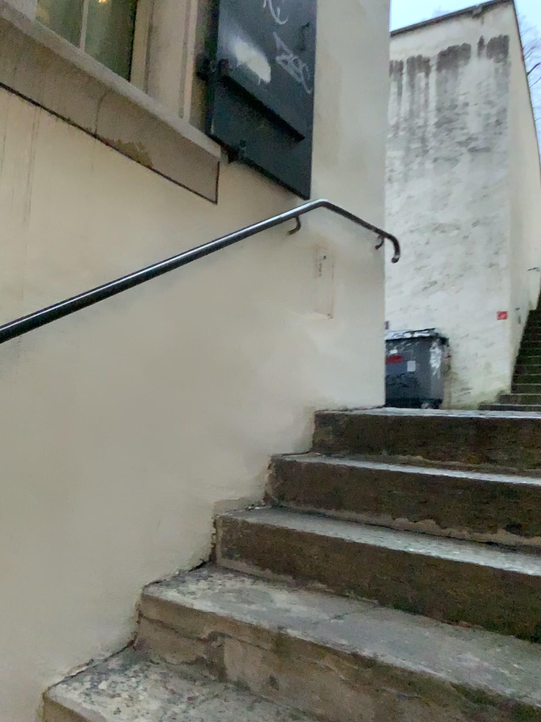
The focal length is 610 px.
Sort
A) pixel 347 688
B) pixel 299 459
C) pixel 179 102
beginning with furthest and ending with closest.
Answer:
1. pixel 299 459
2. pixel 179 102
3. pixel 347 688

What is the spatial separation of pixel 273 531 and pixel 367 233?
163 cm

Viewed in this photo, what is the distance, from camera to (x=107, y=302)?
5.39 feet

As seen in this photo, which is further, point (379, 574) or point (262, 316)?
point (262, 316)

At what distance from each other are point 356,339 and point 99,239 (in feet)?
5.12

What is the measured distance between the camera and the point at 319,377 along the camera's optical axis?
101 inches

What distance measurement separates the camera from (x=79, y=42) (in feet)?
5.88

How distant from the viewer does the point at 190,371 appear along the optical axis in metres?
1.93

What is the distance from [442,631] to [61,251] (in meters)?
1.27

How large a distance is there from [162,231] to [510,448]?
51.5 inches

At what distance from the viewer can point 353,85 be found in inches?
116

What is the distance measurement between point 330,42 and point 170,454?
1993 mm

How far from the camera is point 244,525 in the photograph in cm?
189

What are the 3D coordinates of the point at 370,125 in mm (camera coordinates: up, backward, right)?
(1208, -3124, 514)

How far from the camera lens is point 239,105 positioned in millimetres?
2122

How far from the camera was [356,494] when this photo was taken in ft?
6.48

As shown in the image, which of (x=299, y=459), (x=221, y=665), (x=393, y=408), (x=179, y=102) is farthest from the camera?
(x=393, y=408)

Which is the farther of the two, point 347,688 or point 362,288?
point 362,288

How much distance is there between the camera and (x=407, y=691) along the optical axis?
1209mm

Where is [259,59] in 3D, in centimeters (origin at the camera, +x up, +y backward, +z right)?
(106, -214, -4)

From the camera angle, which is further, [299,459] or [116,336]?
[299,459]

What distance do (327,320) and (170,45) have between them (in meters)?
1.23

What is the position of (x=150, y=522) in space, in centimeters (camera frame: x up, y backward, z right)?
(-47, -176, -35)
